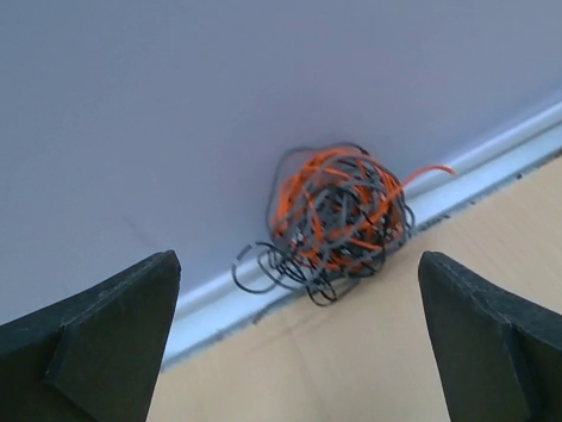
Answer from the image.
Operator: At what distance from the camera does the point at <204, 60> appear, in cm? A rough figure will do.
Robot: About 18 cm.
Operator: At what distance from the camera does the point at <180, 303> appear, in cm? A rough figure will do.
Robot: About 29 cm.
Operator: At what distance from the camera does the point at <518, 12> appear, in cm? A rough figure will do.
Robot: About 22 cm.
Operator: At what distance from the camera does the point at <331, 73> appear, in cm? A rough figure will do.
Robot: About 21 cm.
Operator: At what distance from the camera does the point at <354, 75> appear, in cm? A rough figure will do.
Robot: About 22 cm.
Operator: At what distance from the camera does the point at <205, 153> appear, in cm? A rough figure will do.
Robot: About 22 cm.
